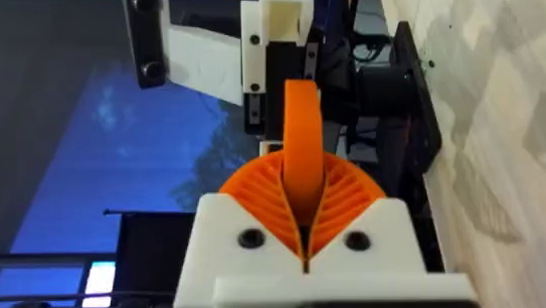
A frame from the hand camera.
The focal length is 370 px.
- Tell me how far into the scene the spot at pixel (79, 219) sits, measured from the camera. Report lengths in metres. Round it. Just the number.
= 2.5
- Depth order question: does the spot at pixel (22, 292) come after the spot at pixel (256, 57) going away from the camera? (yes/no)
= yes
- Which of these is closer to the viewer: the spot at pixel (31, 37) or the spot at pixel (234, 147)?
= spot at pixel (234, 147)
